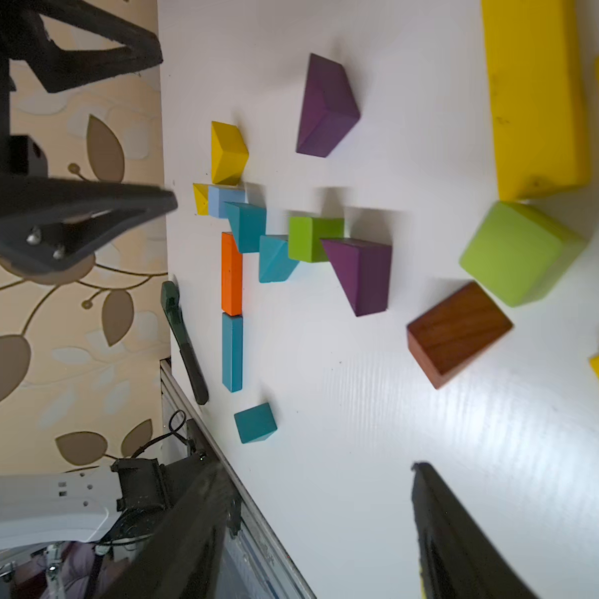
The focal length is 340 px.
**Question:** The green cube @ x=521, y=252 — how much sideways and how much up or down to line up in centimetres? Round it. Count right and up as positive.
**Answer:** [8, 4]

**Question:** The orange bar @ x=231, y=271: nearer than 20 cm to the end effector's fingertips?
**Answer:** nope

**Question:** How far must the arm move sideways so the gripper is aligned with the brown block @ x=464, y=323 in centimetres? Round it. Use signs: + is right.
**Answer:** 7

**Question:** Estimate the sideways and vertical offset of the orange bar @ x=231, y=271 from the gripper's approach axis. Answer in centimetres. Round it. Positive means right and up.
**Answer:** [-9, -6]

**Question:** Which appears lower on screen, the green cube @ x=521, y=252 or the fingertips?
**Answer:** the fingertips

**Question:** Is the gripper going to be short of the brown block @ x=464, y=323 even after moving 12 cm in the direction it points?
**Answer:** nope

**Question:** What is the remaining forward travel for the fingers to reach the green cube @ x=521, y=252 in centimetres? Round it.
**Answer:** 6

